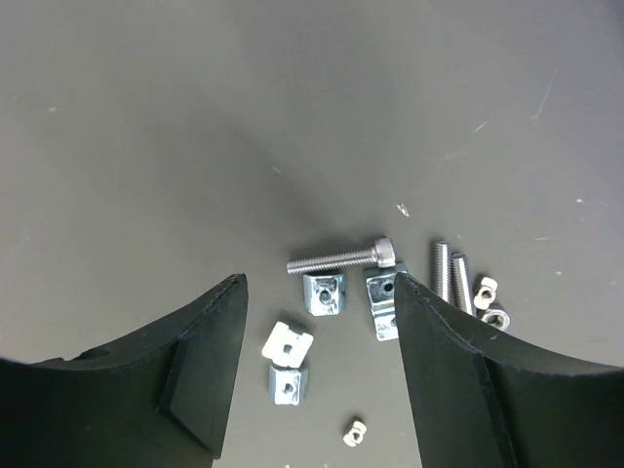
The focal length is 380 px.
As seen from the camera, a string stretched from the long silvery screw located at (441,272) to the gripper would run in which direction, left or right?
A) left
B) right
A
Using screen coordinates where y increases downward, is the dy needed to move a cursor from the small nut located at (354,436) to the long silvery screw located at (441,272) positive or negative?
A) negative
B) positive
A
